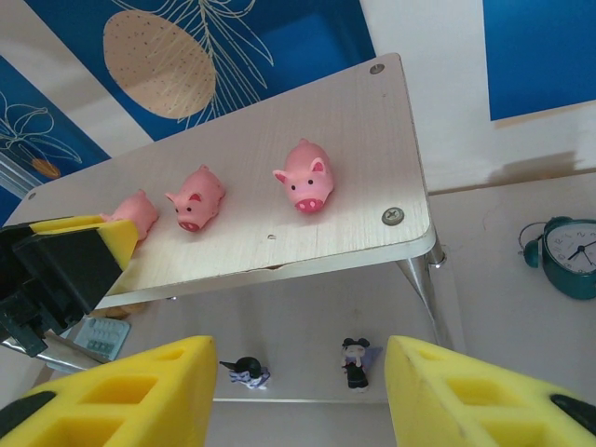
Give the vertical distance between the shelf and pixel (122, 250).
Its height is 0.9 in.
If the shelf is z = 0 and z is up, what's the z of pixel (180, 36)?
It's 1.6 in up.
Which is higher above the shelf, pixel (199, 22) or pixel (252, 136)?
Pixel (199, 22) is higher.
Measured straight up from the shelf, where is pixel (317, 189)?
Its height is 0.6 in.
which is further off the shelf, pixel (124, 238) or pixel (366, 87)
It's pixel (124, 238).
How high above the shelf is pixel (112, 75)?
It's 1.2 in up.
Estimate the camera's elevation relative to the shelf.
It's 6.3 in up.
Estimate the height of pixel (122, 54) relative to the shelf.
It's 2.0 in up.
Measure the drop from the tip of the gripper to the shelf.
I'd estimate 3.0 in.
